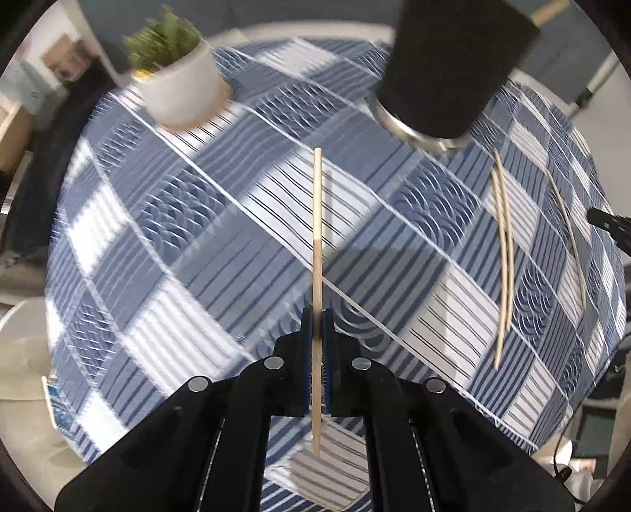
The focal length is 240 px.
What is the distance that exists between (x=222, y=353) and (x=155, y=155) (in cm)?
19.5

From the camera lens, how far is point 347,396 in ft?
0.211

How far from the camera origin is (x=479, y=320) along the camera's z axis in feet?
0.546

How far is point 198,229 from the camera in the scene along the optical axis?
0.172 meters

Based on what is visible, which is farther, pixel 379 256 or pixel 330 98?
pixel 330 98

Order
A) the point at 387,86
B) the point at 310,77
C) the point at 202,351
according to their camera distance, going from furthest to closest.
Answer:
the point at 310,77
the point at 387,86
the point at 202,351

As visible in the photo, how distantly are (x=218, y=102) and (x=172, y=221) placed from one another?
127 millimetres

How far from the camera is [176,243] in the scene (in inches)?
6.64

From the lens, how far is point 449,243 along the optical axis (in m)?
0.181

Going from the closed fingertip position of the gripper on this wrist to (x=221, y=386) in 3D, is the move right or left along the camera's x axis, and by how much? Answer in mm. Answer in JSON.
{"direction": "left", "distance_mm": 30}

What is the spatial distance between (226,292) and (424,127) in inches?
8.63

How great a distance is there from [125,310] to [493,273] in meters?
0.321

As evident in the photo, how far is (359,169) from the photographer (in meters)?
0.192

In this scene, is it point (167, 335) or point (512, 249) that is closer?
point (167, 335)

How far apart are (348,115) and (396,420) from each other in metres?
0.241

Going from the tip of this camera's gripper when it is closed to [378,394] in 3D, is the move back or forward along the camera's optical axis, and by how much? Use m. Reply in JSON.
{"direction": "back", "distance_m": 0.070}

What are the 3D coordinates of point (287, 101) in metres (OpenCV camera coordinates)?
(-0.027, -0.158, 0.209)

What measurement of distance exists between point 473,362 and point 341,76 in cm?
32.3

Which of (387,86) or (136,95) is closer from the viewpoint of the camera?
(387,86)

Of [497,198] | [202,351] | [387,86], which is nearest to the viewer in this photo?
[202,351]

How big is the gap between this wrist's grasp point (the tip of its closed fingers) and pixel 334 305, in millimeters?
37

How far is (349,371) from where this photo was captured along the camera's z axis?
0.238ft

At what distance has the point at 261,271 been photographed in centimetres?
16.7

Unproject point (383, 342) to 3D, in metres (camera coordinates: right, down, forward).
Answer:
(0.049, 0.060, 0.160)

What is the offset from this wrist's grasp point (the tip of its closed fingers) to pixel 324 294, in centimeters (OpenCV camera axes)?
(0.8, -0.9, 3.6)

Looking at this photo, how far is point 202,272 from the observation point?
0.165 meters

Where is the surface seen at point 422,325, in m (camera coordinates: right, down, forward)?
(0.081, 0.051, 0.164)
